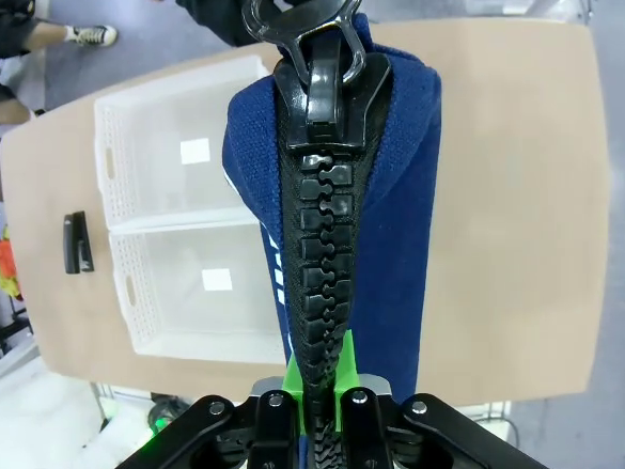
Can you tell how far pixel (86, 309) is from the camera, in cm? about 70.2 cm
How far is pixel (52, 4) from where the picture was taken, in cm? about 153.9 cm
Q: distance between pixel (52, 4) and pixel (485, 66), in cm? about 227.3 cm
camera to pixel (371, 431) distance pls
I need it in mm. about 88 mm
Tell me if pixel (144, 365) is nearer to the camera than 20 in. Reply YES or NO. NO
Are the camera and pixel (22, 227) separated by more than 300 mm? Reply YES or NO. YES
